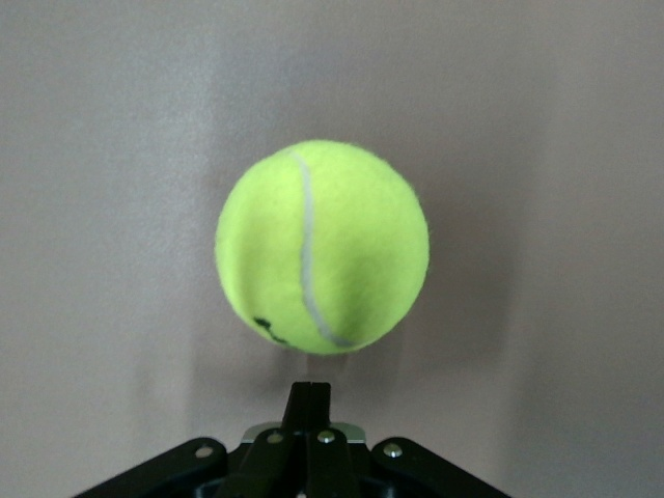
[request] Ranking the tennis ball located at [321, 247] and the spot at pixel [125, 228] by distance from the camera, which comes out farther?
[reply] the spot at pixel [125, 228]
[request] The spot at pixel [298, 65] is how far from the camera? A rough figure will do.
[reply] about 15 centimetres
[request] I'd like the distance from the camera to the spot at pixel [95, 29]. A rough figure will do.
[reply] about 14 centimetres
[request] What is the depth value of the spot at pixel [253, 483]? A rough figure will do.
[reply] about 9 centimetres
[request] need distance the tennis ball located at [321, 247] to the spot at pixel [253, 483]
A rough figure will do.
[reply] about 6 centimetres
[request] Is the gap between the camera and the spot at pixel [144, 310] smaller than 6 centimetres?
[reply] no
